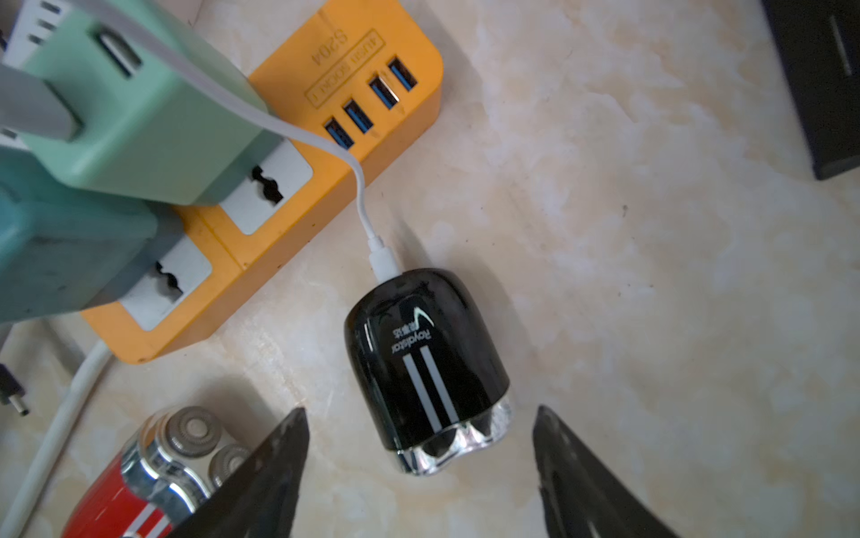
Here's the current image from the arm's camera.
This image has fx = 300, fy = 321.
Input: On a mirror-reversed display of this view, which side of the orange power strip located at column 345, row 53 would the teal charger located at column 159, row 146 show up on, left or right?
A. right B. left
Output: A
Input: To bring the camera into contact with one of the orange power strip located at column 345, row 53 or the teal charger located at column 159, row 146, which needs more travel?
A. the orange power strip B. the teal charger
Output: A
Input: If the photo were rotated 180 degrees, which side of the teal charger located at column 159, row 146 would the orange power strip located at column 345, row 53 be on, left or right?
A. right B. left
Output: B
Input: If the camera focused exactly on the orange power strip located at column 345, row 53, would the teal charger located at column 159, row 146 be blurred because it lies behind the focus or in front of the focus?
A. in front of the focus B. behind the focus
Output: A
Input: In standard image coordinates, where y grows downward, which of the teal charger located at column 159, row 146 or the orange power strip located at column 345, row 53 has the smaller y value?
A. the teal charger B. the orange power strip
Output: B
